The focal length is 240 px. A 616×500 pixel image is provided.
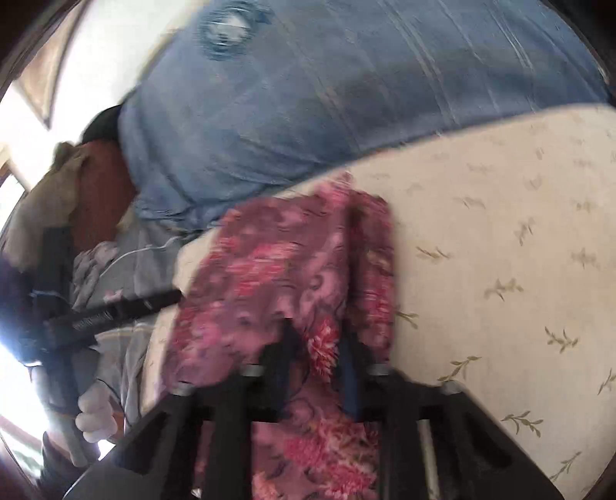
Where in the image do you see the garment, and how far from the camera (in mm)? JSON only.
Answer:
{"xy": [285, 262], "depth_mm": 162}

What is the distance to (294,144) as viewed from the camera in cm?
33.9

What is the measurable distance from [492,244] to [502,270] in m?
0.019

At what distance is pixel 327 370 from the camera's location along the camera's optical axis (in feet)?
0.343

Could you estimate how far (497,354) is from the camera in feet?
0.294

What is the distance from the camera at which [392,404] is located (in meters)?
0.062

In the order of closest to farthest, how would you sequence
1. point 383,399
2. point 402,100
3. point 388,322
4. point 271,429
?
point 383,399 → point 271,429 → point 388,322 → point 402,100

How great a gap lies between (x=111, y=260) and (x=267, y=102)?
0.523 metres

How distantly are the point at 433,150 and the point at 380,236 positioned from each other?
0.424ft

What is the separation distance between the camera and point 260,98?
30.1 cm

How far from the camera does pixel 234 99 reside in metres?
0.312

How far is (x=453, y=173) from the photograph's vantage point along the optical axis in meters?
0.168

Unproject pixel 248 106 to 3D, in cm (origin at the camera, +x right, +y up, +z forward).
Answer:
(-10.1, 25.1, 31.5)

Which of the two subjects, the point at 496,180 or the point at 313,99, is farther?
the point at 313,99

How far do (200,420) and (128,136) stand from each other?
0.695 metres

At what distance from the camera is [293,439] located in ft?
0.312

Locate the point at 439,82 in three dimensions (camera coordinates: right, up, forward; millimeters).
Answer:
(164, 232, 209)
